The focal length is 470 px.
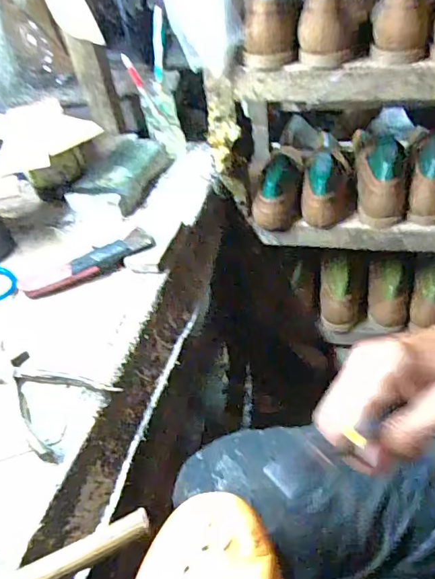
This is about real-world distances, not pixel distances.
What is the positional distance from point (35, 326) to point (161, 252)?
0.187m

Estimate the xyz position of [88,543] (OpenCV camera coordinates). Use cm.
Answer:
(-10.2, 21.1, 36.8)

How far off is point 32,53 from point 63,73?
0.238ft

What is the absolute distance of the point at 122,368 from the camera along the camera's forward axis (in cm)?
53.4

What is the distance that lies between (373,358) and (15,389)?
0.394 m

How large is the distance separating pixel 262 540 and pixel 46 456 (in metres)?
0.245

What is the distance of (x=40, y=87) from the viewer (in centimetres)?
117.1

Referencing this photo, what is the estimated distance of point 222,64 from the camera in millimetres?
693

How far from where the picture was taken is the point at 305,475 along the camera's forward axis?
391mm

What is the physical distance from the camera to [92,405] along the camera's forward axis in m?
0.496

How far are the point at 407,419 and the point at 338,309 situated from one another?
67.4 cm

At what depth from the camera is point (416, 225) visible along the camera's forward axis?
0.785m

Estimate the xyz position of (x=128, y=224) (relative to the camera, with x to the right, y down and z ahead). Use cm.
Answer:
(-13.0, -8.8, 75.7)

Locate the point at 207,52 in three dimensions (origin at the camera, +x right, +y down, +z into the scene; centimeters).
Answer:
(-0.7, -30.9, 67.9)

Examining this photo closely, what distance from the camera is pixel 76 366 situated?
0.524m

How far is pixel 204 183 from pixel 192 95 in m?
0.355

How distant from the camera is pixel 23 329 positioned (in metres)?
0.586

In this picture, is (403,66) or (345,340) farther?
(345,340)

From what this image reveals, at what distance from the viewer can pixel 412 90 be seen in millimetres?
656
